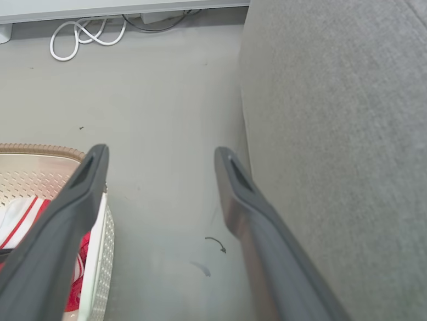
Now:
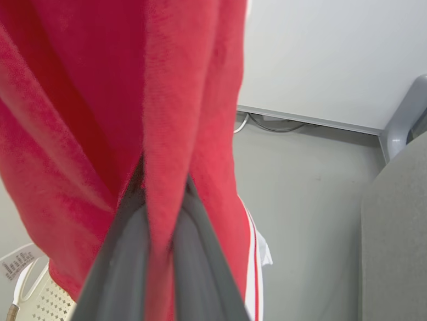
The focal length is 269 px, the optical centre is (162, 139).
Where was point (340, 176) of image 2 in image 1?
[226, 57]
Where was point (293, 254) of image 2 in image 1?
[190, 141]
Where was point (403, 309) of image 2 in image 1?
[274, 125]
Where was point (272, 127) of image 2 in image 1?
[154, 28]
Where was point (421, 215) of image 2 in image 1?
[274, 19]
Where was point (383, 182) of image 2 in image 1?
[248, 23]
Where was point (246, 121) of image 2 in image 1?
[125, 28]
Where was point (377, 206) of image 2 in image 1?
[246, 50]
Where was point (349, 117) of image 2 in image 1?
out of view
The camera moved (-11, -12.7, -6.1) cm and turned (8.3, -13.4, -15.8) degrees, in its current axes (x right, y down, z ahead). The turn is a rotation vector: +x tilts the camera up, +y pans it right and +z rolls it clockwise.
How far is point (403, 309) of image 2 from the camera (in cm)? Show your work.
Same point in image 1: (274, 125)
Lens distortion: too large to triangulate
Estimated depth ≈ 27.0 cm
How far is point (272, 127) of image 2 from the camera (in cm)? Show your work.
Same point in image 1: (154, 28)
Lens distortion: small
With the camera's turn undone = (154, 28) rotated by (-8.3, 13.4, 15.8) degrees = (241, 79)
Shift in y = 79 - 127 = -48 px
Pixels from centre = 79 - 139 = -60 px
Depth = (focal length · move down - pixels from centre · move ahead) / shift = (269 · (-12.7) - (-60) · (-6.1)) / (-48) = (-3416.3 - 366) / (-48) = -3782.3 / (-48) = 78.8 cm
